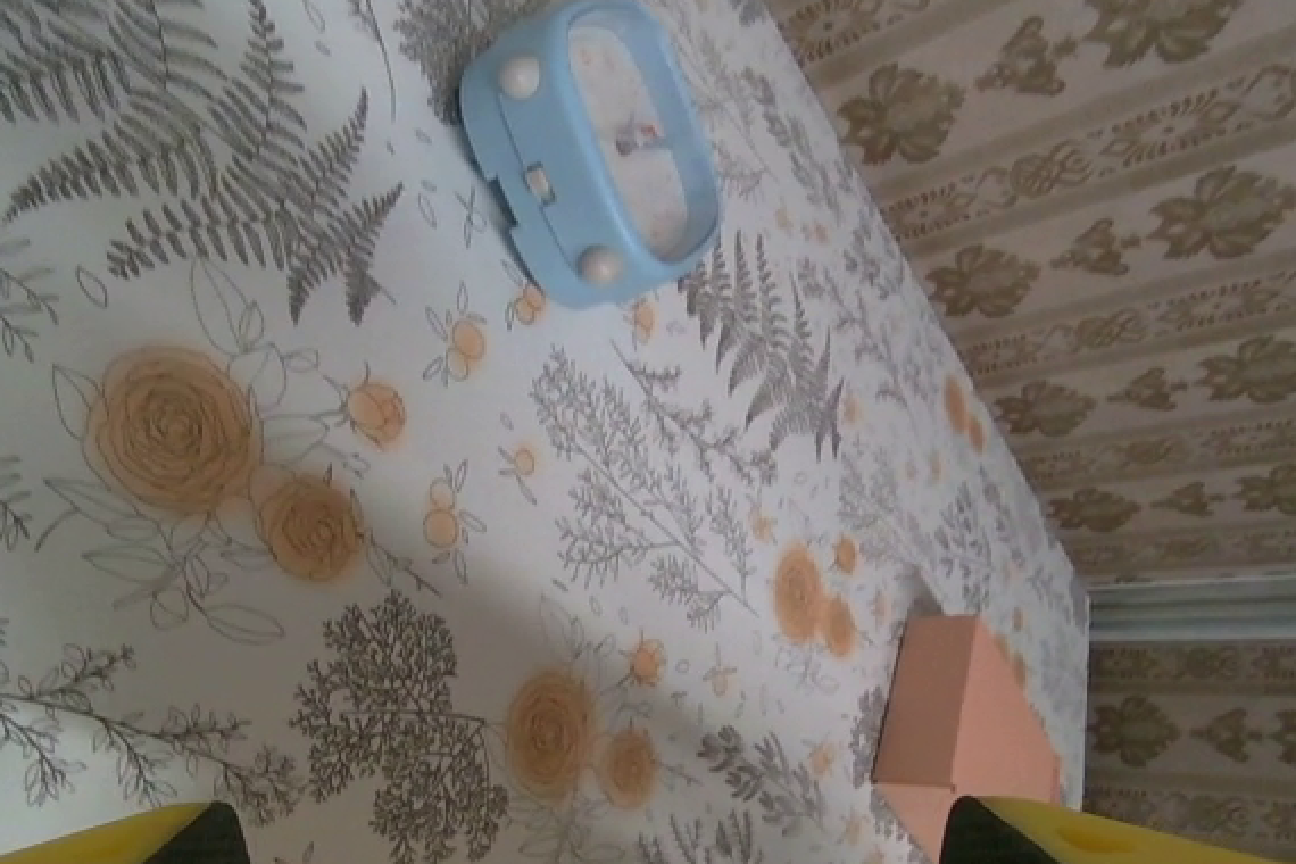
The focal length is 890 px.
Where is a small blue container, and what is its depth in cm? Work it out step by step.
Location: (592, 253)
Opposite edges: (535, 16), (654, 284)
Apparent size = sqrt((654 - 535)^2 + (284 - 16)^2) = 293 px
Real size: about 8.4 cm
Depth = focal length * real size / apparent size = 890 * 8.4 / 293 = 25.5 cm
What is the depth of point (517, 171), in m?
0.268
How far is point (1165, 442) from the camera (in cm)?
67.6
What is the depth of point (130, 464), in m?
0.199
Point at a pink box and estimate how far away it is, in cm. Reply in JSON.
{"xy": [965, 733], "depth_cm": 44.2}
